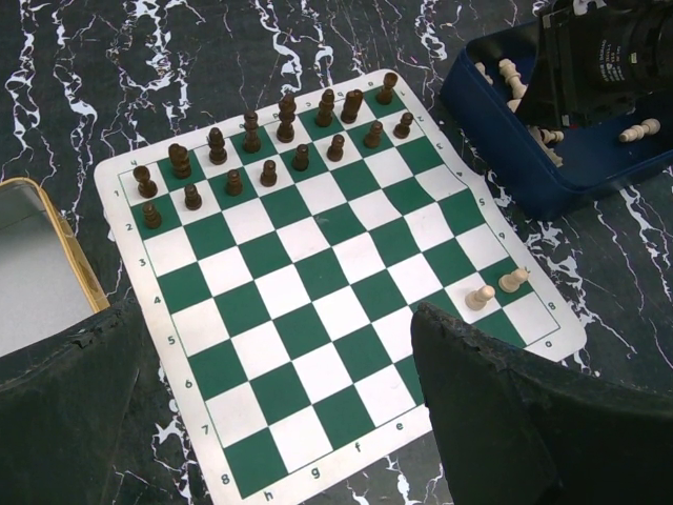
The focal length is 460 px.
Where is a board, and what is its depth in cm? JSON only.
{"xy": [283, 276], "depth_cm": 39.0}
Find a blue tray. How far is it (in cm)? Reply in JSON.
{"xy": [537, 178], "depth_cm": 40.0}
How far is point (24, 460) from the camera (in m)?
0.081
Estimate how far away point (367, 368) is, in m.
0.363
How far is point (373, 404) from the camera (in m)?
0.353
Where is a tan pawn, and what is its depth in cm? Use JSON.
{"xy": [478, 297], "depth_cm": 37.6}
